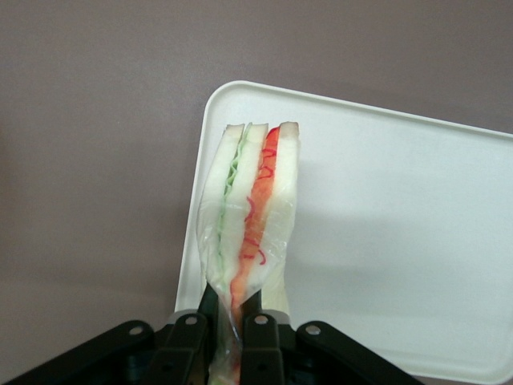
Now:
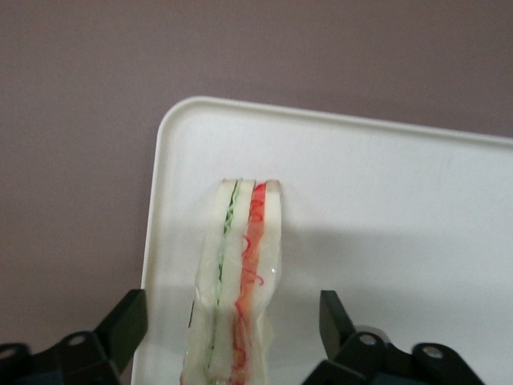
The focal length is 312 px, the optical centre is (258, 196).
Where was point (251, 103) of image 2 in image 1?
[282, 88]
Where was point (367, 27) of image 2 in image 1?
[380, 29]
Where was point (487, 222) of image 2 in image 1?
[462, 194]
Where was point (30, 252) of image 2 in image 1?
[91, 204]
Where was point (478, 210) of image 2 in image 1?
[456, 185]
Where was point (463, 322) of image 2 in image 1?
[437, 272]
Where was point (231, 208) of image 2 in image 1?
moved
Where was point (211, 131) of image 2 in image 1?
[247, 109]
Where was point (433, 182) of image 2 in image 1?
[423, 160]
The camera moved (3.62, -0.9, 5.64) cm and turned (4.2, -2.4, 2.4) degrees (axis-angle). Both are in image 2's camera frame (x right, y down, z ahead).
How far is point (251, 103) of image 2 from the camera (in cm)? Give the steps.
Same point in image 1: (282, 88)
Lens distortion: small
Corrected for the turn = (282, 88) rotated by (-4.2, 2.4, -2.4) degrees = (291, 112)
Parallax in x = 291 - 251 = 40 px
Pixels from centre = 291 - 258 = 33 px
Depth = (focal length * move right - pixels from centre * move ahead) / parallax = (312 * 3.62 - 33 * 5.64) / 40 = (1129.44 - 186.12) / 40 = 943.32 / 40 = 23.6 cm
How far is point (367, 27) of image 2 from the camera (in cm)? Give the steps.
Same point in image 1: (380, 29)
Lens distortion: small
Corrected for the turn = (380, 29) rotated by (-4.2, 2.4, -2.4) degrees = (384, 50)
Parallax in y = 50 - 27 = 23 px
Pixels from centre = 50 - 196 = -146 px
Depth = (focal length * move down - pixels from centre * move ahead) / parallax = (312 * (-0.9) - (-146) * 5.64) / 23 = (-280.8 - (-823.44)) / 23 = 542.64 / 23 = 23.6 cm
